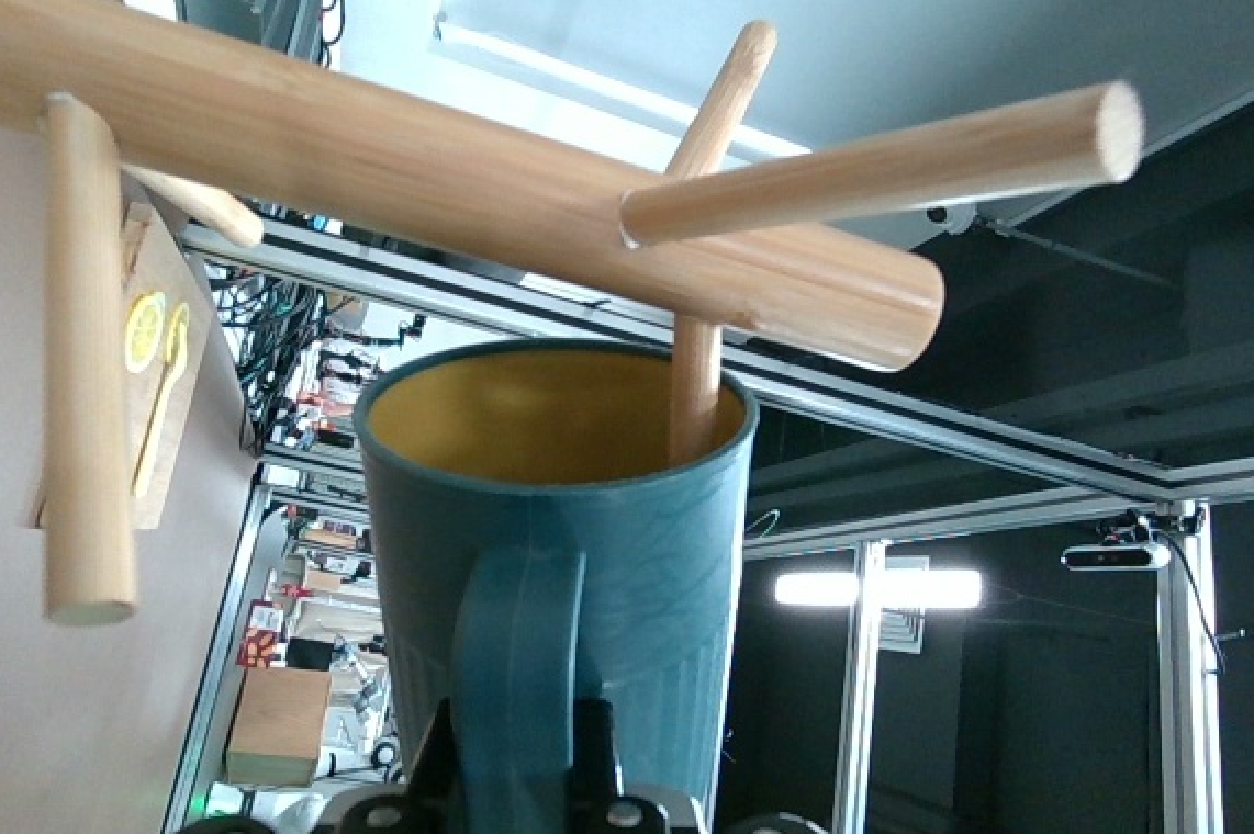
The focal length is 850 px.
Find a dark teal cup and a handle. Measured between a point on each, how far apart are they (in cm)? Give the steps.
Dark teal cup: at (561, 567), depth ~ 12.8 cm
Handle: at (517, 622), depth ~ 12.1 cm
Difference in the image plane ~ 0.9 cm
Depth difference = 12.8 - 12.1 = 0.7 cm
Distance = sqrt(difference in the image plane**2 + depth difference**2) = sqrt(0.9**2 + 0.7**2) = 1.1 cm
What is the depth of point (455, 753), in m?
0.137
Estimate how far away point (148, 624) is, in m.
1.049
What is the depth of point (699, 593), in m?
0.144
